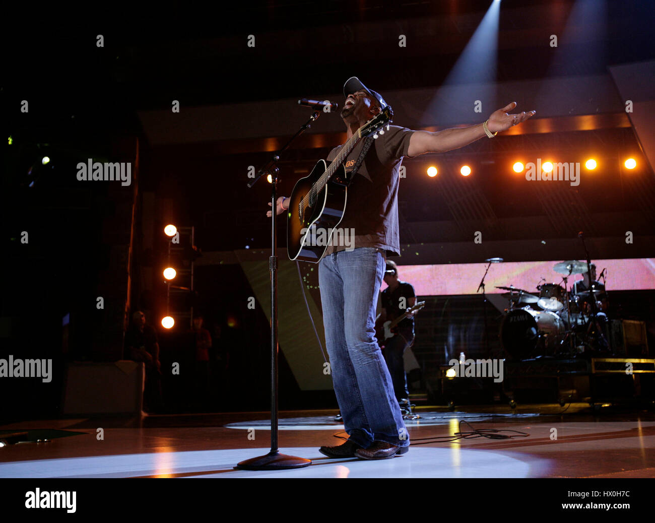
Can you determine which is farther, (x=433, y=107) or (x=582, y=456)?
(x=433, y=107)

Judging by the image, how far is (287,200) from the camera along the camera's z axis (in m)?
2.88

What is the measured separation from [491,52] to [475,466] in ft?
22.5

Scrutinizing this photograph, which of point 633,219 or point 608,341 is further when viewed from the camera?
point 633,219

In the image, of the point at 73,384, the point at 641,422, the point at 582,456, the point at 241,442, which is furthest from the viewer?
the point at 73,384

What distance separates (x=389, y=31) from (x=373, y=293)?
606cm

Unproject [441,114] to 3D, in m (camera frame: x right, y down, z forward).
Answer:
(1.61, -2.08, 7.69)

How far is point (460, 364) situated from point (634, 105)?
4.37 metres

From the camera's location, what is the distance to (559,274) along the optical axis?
9.82m

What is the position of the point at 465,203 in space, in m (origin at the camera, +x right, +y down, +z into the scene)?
(2.81, -1.18, 11.07)

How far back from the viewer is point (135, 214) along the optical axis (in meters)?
8.53

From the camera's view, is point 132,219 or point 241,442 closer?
point 241,442

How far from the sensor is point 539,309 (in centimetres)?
791

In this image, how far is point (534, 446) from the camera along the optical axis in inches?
102

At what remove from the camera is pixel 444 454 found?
2330 mm

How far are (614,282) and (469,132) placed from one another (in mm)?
10155

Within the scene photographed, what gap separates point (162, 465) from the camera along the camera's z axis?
7.09 ft

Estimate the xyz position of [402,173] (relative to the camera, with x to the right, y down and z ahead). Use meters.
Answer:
(1.40, -1.65, 10.16)

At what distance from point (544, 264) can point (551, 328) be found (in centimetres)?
349

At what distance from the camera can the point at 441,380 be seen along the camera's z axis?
27.6 feet

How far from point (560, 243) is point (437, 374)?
3509mm

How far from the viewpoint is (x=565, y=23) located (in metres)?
7.04

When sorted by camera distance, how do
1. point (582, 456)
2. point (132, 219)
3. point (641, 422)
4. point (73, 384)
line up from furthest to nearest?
point (132, 219)
point (73, 384)
point (641, 422)
point (582, 456)
